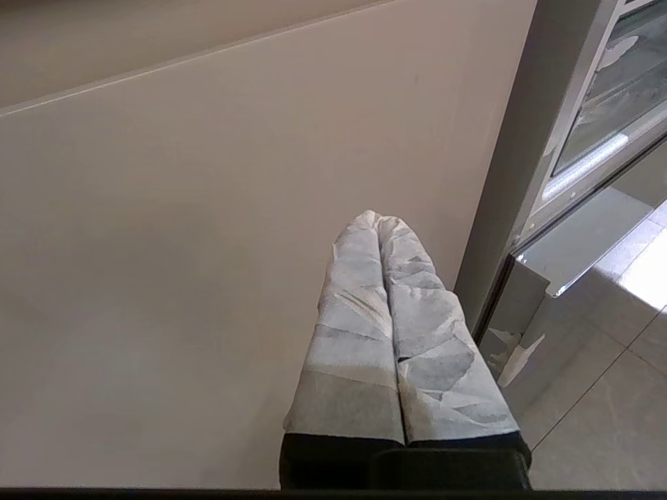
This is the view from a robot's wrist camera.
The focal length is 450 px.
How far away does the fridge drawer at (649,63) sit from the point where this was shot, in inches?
In this image, the depth of the fridge drawer at (649,63) is roughly 19.1 in.
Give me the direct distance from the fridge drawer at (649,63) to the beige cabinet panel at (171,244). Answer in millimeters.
The vector from the fridge drawer at (649,63) to the beige cabinet panel at (171,244) has a length of 536 mm.
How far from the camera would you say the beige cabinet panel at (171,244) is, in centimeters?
From the viewpoint of this photo, the beige cabinet panel at (171,244) is 22.6 cm away.
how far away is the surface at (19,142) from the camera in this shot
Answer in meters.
Looking through the camera, the surface at (19,142) is about 0.162 m away.
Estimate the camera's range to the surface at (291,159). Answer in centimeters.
The surface at (291,159) lies at roughly 24.7 cm from the camera.
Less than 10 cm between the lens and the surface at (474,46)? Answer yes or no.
no
